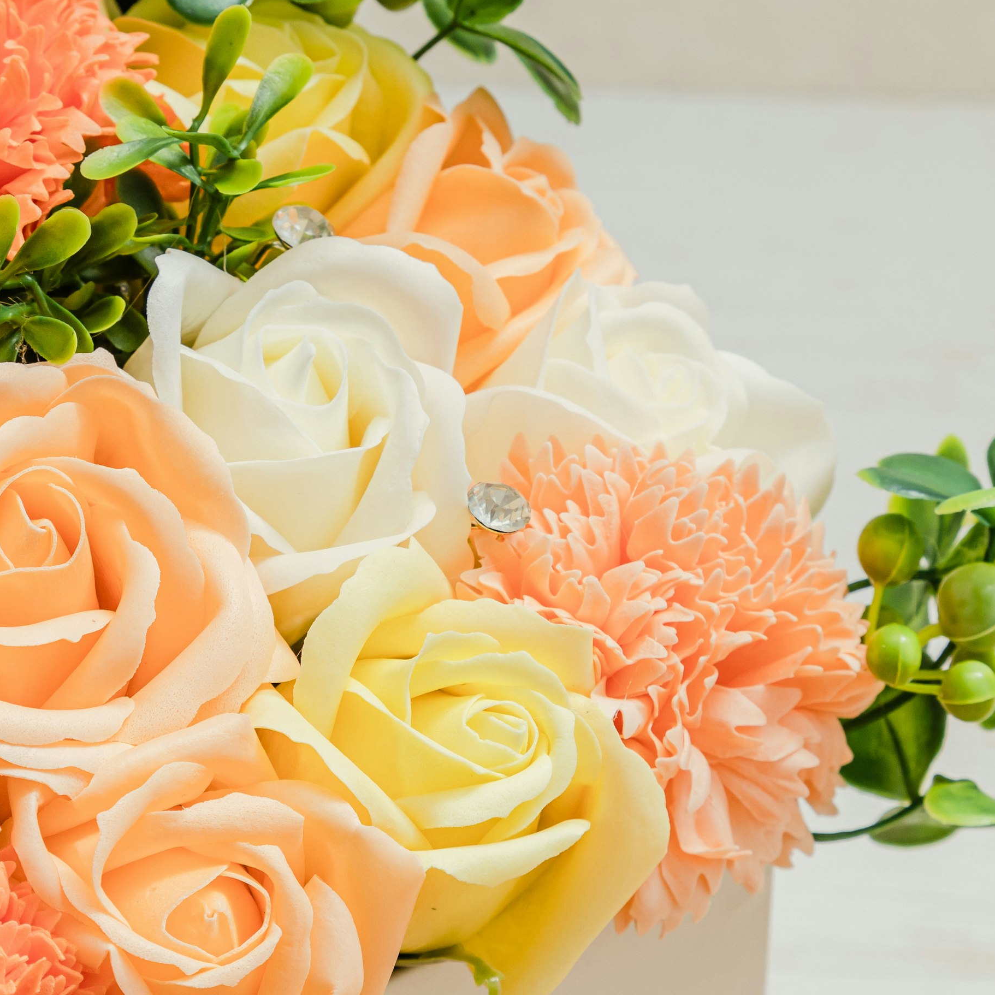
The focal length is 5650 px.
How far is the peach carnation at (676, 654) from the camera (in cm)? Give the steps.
Endpoints: (548, 440), (747, 888)
Physical span ≈ 5.8 cm
Span in pixels = √((747 - 548)² + (888 - 440)²) = 490 px
Depth = focal length × physical span / span in pixels = 5650 × 5.8 / 490 = 66.9 cm
